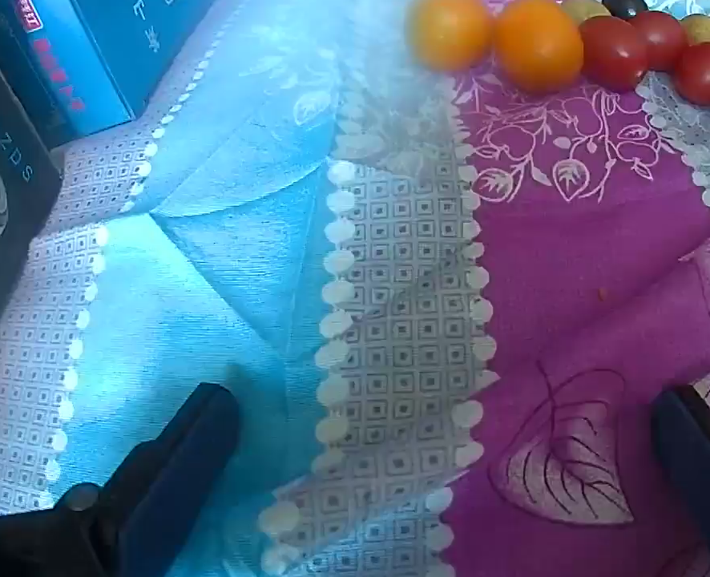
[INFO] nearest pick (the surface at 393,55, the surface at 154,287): The surface at 154,287
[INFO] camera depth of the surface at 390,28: 19.2 centimeters
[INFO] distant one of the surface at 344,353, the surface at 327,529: The surface at 344,353
